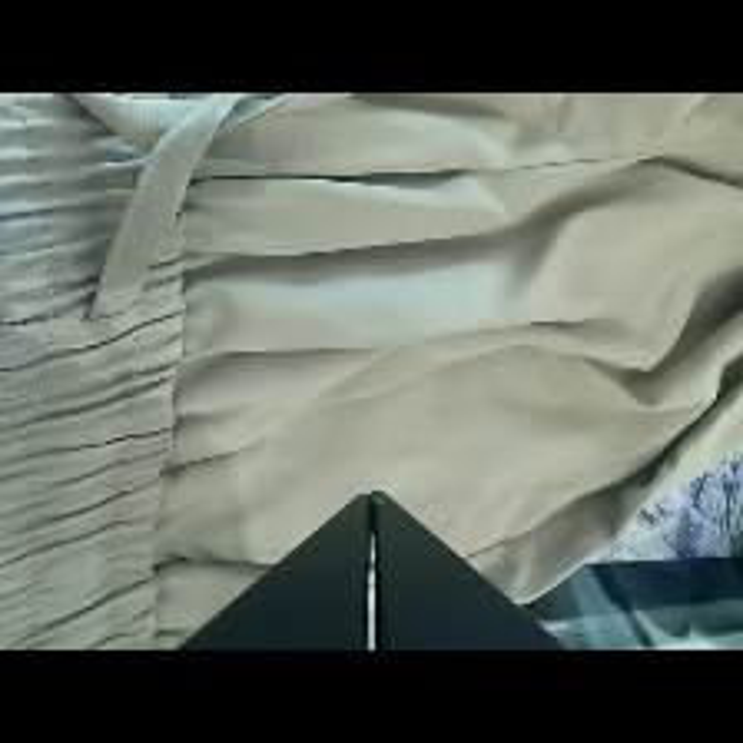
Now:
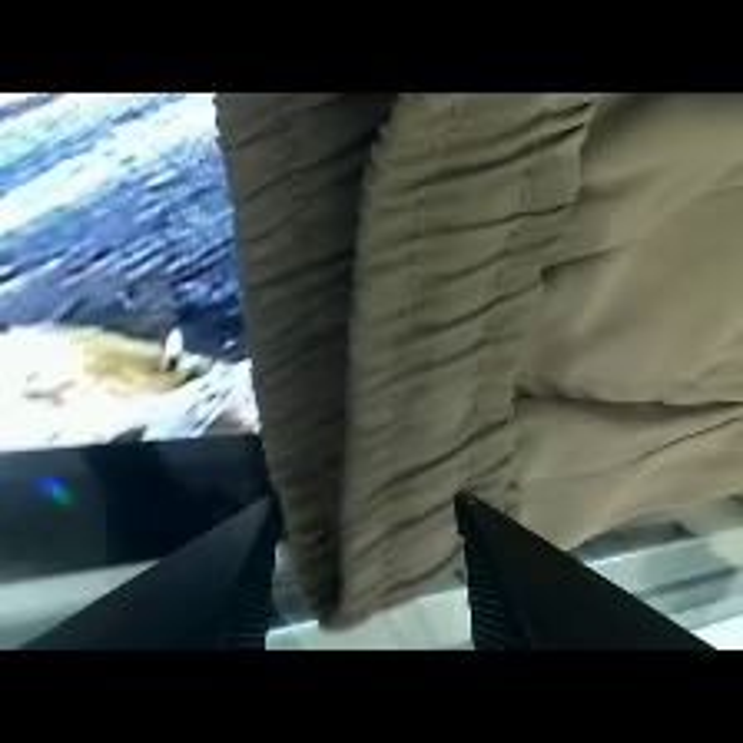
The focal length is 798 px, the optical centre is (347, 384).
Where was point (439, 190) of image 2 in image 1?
[48, 425]
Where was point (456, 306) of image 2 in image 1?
[78, 501]
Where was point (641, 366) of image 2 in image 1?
[288, 535]
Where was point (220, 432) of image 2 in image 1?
out of view
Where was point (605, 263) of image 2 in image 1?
[234, 461]
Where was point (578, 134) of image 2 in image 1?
[166, 383]
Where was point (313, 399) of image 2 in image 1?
out of view
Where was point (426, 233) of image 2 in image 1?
[41, 453]
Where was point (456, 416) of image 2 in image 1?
[93, 580]
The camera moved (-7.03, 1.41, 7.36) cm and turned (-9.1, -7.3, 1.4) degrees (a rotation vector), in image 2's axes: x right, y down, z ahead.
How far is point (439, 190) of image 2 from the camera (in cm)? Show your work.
Match in image 1: (48, 425)
Lens distortion: small
With the camera's turn undone = (48, 425) rotated by (9.1, 7.3, -1.4) degrees = (158, 304)
Parallax in x = 158 - 439 = -281 px
Pixels from centre = 158 - 347 = -189 px
Depth = (focal length * move right - pixels from centre * move ahead) / parallax = (798 * (-7.03) - (-189) * 7.36) / (-281) = (-5609.94 - (-1391.04)) / (-281) = -4218.9 / (-281) = 15.0 cm
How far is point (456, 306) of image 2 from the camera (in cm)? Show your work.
Match in image 1: (78, 501)
Lens distortion: small
With the camera's turn undone = (78, 501) rotated by (9.1, 7.3, -1.4) degrees = (191, 377)
Parallax in x = 191 - 456 = -265 px
Pixels from centre = 191 - 347 = -156 px
Depth = (focal length * move right - pixels from centre * move ahead) / parallax = (798 * (-7.03) - (-156) * 7.36) / (-265) = (-5609.94 - (-1148.16)) / (-265) = -4461.78 / (-265) = 16.8 cm
